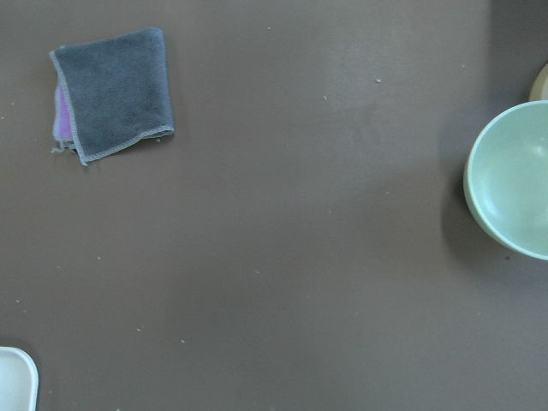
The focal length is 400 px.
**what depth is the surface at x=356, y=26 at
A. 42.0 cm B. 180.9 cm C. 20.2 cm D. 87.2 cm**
A. 42.0 cm

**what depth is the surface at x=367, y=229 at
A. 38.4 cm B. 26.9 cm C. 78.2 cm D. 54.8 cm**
A. 38.4 cm

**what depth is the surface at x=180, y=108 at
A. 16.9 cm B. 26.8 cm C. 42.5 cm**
C. 42.5 cm

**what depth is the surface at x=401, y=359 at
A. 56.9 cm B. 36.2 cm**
B. 36.2 cm

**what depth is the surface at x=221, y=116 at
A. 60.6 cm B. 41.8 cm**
B. 41.8 cm

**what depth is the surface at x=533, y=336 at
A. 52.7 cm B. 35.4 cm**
B. 35.4 cm

